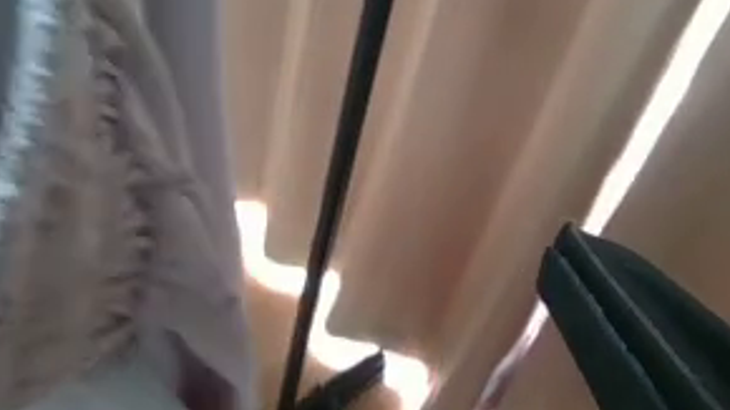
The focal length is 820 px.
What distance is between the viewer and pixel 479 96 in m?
0.779

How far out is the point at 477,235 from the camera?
34.30 inches

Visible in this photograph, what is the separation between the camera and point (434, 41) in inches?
31.10

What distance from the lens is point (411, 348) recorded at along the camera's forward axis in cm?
107.0

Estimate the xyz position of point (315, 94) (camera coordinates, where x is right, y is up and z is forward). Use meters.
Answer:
(-0.058, 0.122, 0.937)

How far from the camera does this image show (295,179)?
104.4cm

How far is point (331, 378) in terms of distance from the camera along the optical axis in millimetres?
1168

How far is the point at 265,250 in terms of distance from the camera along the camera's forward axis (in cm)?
118.3

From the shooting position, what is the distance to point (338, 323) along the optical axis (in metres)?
1.153

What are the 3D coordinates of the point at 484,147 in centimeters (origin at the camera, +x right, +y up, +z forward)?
(10.6, 5.1, 80.9)

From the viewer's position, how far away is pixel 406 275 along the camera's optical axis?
98.2 centimetres

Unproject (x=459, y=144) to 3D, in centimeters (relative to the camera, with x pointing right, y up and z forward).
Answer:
(8.5, 5.5, 82.5)
